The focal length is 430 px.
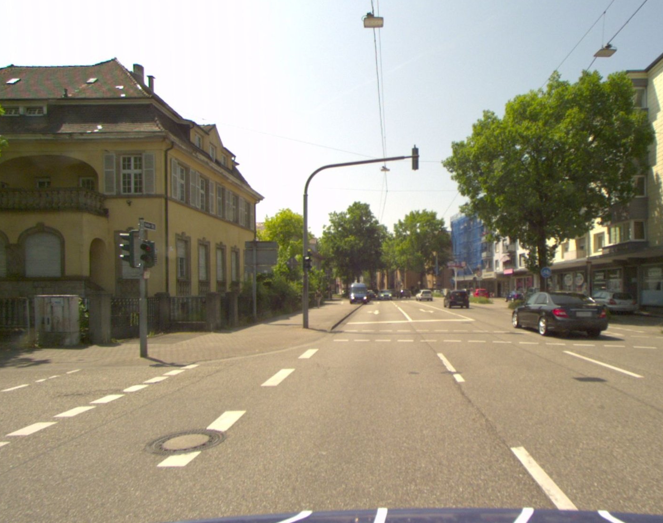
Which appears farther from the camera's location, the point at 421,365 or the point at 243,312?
the point at 243,312

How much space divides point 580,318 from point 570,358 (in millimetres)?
1342

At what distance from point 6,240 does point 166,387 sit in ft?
55.4

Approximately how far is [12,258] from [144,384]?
15947mm

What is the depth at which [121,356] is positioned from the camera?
1205 cm

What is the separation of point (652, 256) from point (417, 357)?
19.8 m

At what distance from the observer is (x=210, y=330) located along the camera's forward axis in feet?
54.9

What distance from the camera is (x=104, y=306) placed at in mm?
13723

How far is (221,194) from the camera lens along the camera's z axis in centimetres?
2814

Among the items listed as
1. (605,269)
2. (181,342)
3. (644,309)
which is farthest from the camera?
(605,269)

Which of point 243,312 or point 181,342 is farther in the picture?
point 243,312

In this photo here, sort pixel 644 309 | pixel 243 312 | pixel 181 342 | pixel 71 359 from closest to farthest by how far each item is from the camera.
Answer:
1. pixel 71 359
2. pixel 181 342
3. pixel 243 312
4. pixel 644 309

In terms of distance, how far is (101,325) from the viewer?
13561 millimetres

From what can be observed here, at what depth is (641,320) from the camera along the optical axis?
76.8ft

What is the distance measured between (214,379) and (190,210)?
1686 cm

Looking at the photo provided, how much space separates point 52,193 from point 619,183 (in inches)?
1115

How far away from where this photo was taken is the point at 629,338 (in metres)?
14.4

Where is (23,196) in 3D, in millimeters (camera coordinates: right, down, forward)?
(-13070, -2682, 20730)

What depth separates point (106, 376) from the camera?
957 cm

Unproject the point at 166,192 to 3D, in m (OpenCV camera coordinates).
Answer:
(-7.46, -3.10, 21.49)

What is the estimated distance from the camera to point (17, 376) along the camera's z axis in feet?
32.7

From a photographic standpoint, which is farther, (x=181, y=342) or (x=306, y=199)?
(x=306, y=199)

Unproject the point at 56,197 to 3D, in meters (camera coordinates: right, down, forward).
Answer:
(-13.35, -3.03, 23.51)
